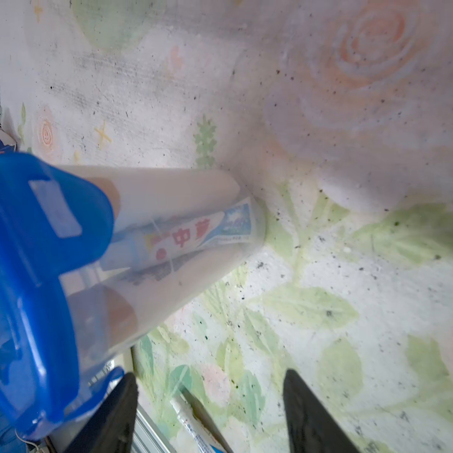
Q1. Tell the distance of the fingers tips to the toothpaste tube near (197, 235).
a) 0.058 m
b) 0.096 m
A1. a

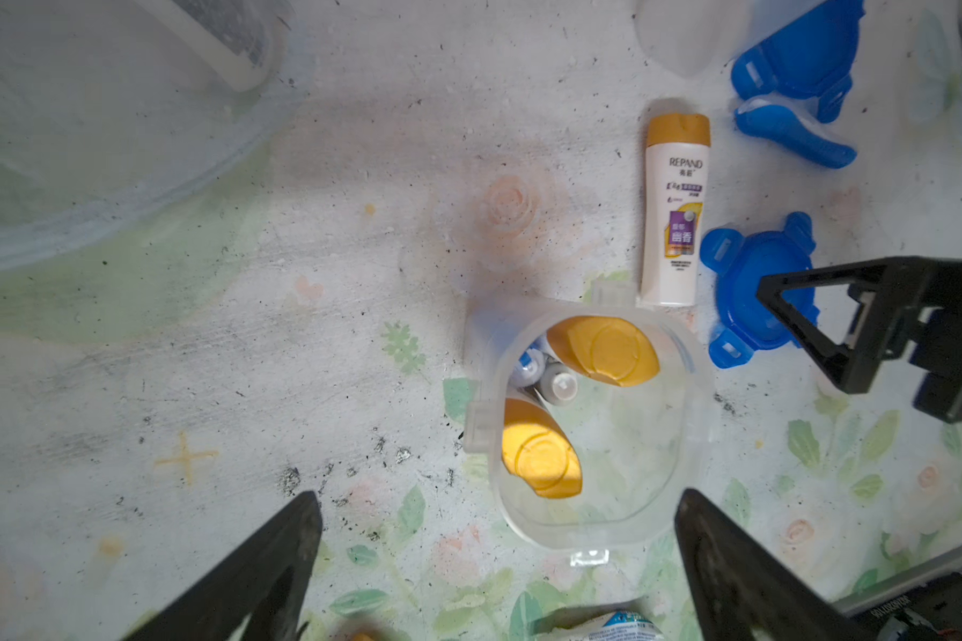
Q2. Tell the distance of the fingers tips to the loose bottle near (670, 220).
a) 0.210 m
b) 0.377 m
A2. a

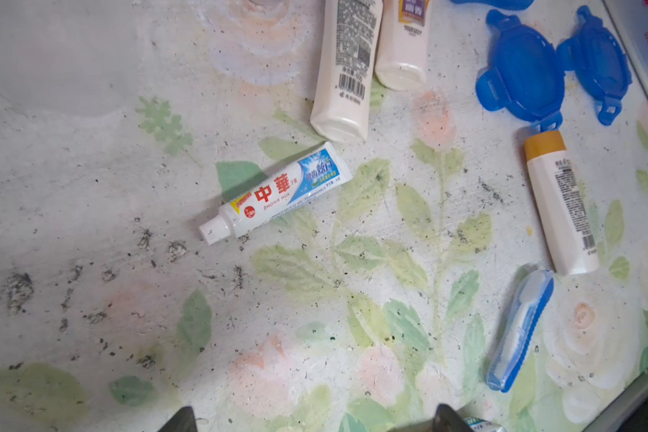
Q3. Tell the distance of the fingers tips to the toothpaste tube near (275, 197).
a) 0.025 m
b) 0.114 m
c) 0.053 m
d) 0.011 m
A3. b

